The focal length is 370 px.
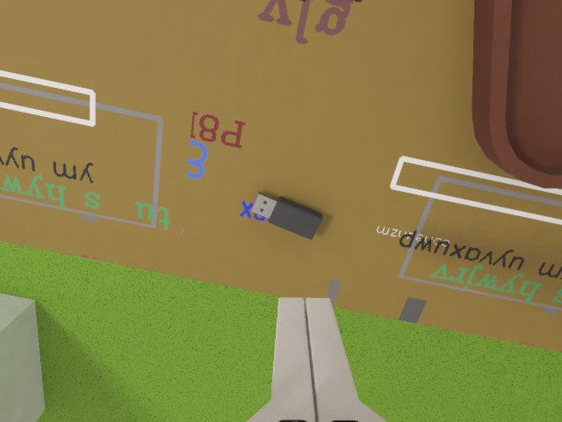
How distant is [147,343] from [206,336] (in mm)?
206

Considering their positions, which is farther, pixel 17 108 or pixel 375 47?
pixel 17 108

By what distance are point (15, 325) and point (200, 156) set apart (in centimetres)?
122.0

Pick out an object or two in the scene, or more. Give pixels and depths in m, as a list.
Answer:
- plug (288, 214): 0.209 m

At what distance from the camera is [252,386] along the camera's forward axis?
1275 mm

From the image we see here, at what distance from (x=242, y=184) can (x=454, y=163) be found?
4.68 inches

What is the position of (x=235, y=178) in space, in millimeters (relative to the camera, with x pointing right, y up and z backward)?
(-26, 19, -212)

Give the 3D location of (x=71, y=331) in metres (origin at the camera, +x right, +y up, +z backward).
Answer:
(-0.697, -0.402, -1.218)

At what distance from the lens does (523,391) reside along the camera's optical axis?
3.997 ft

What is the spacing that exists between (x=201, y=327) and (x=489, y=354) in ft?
3.03

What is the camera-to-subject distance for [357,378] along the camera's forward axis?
1.23m

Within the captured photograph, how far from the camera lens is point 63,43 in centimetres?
18.8

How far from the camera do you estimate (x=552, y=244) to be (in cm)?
21.8

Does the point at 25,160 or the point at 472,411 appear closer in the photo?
the point at 25,160

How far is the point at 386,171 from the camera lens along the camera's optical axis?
0.21 m

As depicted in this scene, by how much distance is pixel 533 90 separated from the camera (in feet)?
0.60

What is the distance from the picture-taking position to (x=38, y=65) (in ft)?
0.63

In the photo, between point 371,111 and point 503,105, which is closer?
point 503,105
